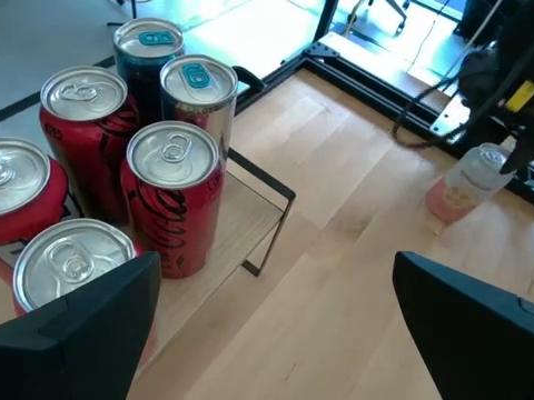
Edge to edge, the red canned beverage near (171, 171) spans six centimetres.
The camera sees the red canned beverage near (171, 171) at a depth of twenty-one centimetres.
